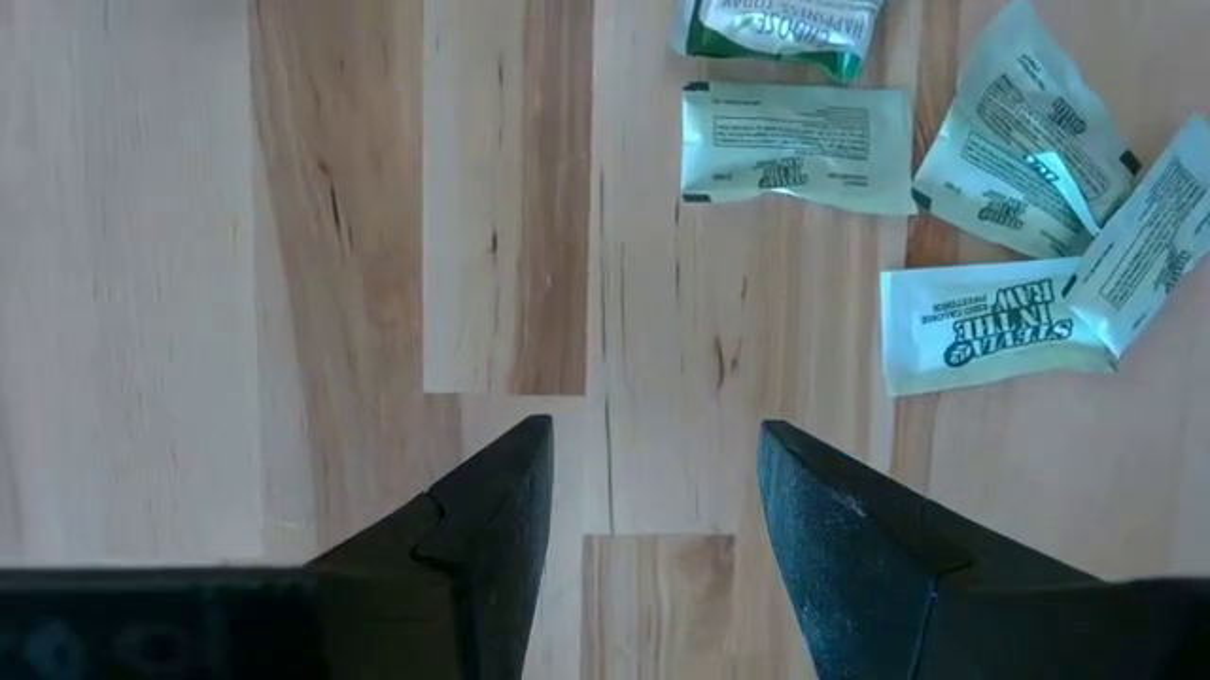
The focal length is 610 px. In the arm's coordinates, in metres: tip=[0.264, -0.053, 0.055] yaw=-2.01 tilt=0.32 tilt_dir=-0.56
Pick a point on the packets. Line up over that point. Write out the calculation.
Packets: at (795, 148)
Going straight down, the gripper lands at: (638, 408)
Offset right in the picture ≈ 0.042 m
Offset up in the picture ≈ 0.071 m
Picture right, in the arm's axes = (cos(yaw), sin(yaw)) = (cos(-2.01), sin(-2.01)) = (-0.425, -0.905)
Picture up, in the arm's axes = (-sin(yaw), cos(yaw)) = (0.905, -0.425)
Move = offset right × picture right + offset up × picture up = 0.042 × (-0.425, -0.905) + 0.071 × (0.905, -0.425) = (0.046, -0.068) m
Target = tip + move = (0.264, -0.053) + (0.046, -0.068) = (0.310, -0.121) m
Distance to move = √(0.046² + (-0.068)²) = 0.082 m
Lined up already (within 0.02 m)? 0.082 ≥ 0.02, so no
